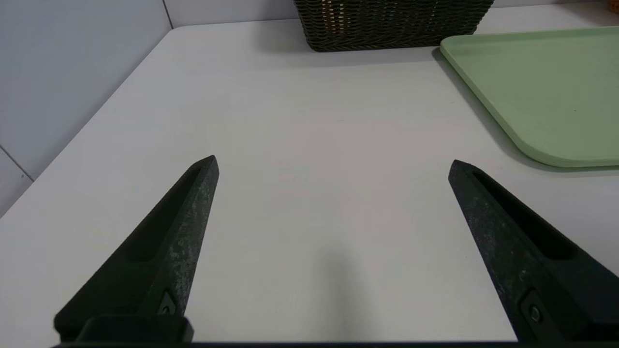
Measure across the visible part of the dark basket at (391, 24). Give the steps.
True size ≈ 23.9 cm
Edges: (302, 26), (477, 26)
Size in the image = 477 - 302 = 175 px
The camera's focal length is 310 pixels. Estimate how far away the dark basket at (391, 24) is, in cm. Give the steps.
Depth = focal length * true size / size in the image = 310 * 23.9 / 175 = 42.3 cm
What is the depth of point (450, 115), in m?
0.313
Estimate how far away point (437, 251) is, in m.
0.202
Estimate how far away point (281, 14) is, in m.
0.566
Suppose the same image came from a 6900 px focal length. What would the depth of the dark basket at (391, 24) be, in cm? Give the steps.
Depth = focal length * true size / size in the image = 6900 * 23.9 / 175 = 942.3 cm
